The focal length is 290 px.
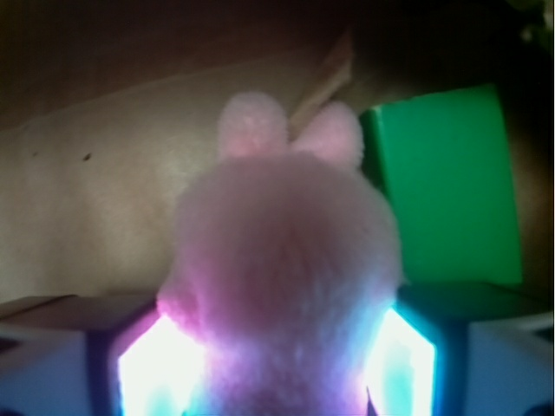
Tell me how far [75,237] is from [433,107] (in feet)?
0.426

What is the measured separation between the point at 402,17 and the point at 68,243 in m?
0.149

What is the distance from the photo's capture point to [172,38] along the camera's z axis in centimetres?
10.0

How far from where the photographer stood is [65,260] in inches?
4.27

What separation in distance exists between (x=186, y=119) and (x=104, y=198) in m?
0.043

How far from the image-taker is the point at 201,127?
102mm

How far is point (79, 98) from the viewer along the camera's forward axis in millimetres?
104

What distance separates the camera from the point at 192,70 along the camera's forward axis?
10.1cm

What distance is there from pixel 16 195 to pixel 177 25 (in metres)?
0.092

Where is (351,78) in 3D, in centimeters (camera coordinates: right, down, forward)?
(3.0, -4.5, 9.5)

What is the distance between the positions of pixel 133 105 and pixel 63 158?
3.5 cm

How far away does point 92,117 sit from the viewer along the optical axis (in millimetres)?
104

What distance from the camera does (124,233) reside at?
107 mm

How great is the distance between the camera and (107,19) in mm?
101

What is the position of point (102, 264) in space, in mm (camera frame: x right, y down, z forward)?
(-62, 20, 108)

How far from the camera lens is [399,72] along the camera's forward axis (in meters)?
0.094

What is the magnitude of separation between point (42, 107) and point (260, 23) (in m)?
0.090

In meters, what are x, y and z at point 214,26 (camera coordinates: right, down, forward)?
(-0.017, -0.066, 0.098)
